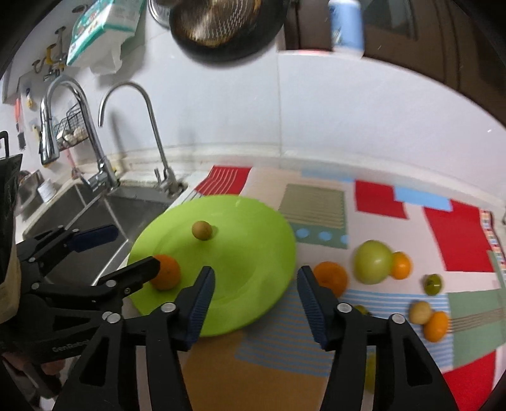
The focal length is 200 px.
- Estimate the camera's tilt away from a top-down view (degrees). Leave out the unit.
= 53
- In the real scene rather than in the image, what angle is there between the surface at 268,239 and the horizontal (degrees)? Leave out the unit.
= 18
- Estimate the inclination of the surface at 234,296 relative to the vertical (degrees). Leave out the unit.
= 67
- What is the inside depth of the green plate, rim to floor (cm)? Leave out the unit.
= 1.7
